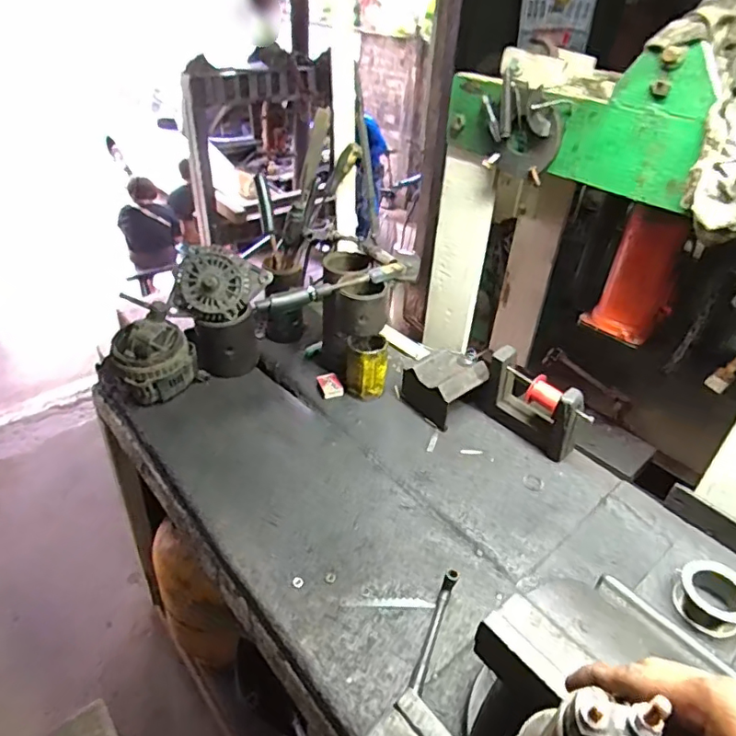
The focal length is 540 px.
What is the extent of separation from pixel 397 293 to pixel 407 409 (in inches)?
70.03

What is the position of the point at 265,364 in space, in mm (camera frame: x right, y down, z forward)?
(-217, -7, 1134)

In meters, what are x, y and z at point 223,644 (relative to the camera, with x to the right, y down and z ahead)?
(-0.332, 0.634, 1.230)

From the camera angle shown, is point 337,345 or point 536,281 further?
point 536,281

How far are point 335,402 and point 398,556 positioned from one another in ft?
1.151

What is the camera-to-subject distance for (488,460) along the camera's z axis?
920 millimetres

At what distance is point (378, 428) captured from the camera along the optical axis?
3.232 ft

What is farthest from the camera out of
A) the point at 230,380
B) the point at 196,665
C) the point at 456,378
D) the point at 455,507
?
the point at 196,665

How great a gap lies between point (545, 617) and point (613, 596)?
0.151 m

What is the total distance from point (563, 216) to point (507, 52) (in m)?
0.403

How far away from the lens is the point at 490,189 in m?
1.047

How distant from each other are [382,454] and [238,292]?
0.405 m

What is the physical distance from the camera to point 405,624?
27.06 inches

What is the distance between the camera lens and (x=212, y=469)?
0.889 m

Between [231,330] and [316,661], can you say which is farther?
[231,330]

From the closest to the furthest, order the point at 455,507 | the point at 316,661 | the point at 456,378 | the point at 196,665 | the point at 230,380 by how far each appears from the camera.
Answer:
the point at 316,661
the point at 455,507
the point at 456,378
the point at 230,380
the point at 196,665

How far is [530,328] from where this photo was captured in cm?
146.8

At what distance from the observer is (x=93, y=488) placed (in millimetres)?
1965

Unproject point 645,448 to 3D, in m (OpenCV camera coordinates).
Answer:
(0.621, 0.180, 1.202)

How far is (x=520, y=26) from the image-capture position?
2.343m

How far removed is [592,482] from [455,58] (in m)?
1.926

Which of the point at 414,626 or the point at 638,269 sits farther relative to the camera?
the point at 638,269

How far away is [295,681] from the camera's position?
0.663 meters
